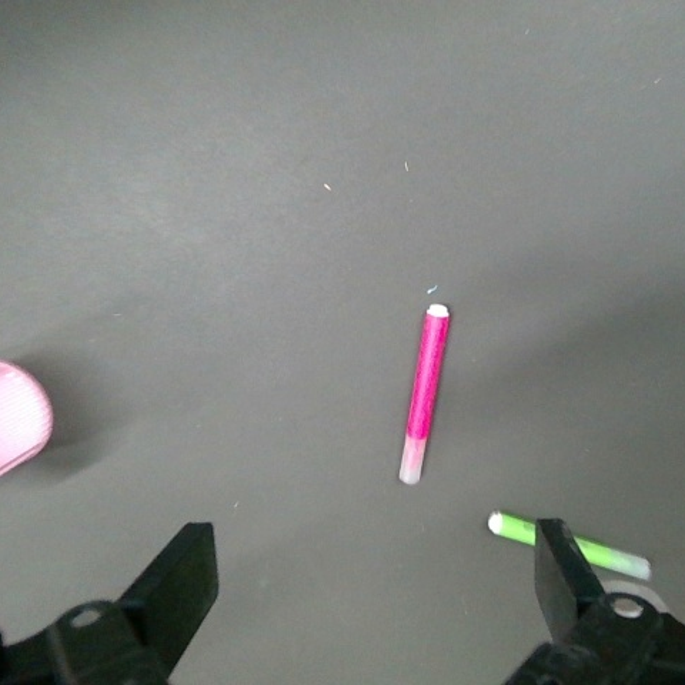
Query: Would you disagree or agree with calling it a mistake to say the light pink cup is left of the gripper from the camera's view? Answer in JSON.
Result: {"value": "disagree"}
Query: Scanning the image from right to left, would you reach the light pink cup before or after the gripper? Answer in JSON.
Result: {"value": "after"}
